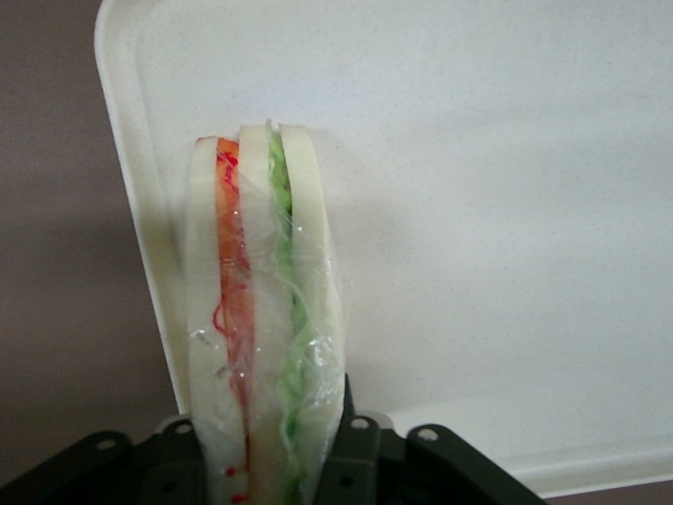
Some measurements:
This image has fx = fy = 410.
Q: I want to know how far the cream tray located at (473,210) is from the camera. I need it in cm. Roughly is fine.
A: 19
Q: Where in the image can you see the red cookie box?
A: no red cookie box in view
